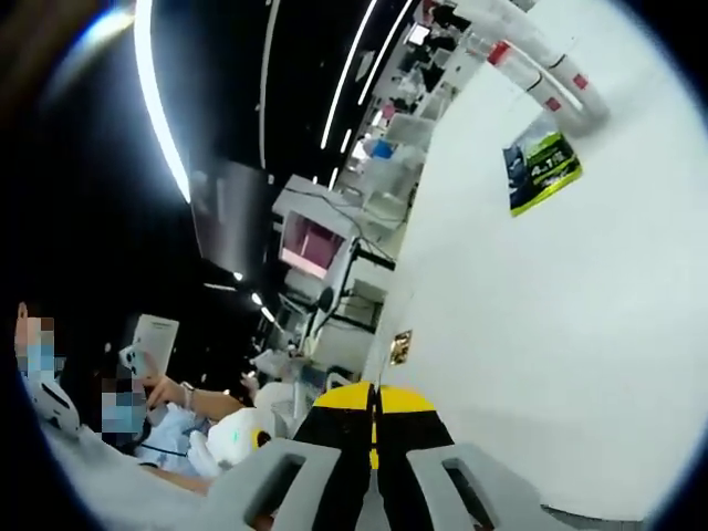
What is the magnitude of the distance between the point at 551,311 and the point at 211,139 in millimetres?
3126

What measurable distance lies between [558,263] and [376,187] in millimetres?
2779

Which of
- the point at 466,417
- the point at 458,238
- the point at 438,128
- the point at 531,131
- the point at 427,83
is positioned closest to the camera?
the point at 466,417

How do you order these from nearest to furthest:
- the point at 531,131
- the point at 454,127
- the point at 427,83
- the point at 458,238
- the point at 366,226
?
the point at 531,131 < the point at 458,238 < the point at 454,127 < the point at 427,83 < the point at 366,226

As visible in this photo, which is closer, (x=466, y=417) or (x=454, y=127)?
(x=466, y=417)

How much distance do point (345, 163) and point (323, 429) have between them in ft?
19.198

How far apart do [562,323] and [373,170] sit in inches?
114.83

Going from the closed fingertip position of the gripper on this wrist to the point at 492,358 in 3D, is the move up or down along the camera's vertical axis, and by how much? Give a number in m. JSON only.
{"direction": "down", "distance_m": 0.025}

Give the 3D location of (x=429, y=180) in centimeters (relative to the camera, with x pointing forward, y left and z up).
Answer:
(66.8, -18.8, 30.0)

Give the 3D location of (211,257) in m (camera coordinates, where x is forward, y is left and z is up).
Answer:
(0.899, 0.724, 0.092)

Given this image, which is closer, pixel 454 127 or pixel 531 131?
pixel 531 131

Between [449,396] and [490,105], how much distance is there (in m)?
0.615

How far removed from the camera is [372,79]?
393.8 cm

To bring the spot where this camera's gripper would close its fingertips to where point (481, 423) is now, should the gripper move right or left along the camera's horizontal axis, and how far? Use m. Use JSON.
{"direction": "right", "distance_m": 0.093}

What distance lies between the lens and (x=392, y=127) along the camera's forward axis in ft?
5.453

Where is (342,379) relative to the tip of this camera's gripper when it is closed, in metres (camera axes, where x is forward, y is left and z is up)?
(1.157, 0.170, -0.553)

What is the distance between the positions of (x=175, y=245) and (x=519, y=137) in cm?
305.5

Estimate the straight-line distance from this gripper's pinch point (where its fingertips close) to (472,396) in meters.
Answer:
0.133

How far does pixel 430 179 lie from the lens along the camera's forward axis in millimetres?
662

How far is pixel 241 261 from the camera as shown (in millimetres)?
887

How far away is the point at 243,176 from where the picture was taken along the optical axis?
0.557 m

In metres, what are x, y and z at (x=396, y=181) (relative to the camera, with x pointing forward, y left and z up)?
(2.622, -0.327, 1.138)

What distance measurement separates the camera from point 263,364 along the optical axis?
211.0 cm

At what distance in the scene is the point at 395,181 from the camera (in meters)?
2.625

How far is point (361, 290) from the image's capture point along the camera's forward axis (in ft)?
7.110

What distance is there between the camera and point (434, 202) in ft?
1.816

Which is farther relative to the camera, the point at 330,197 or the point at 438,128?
the point at 330,197
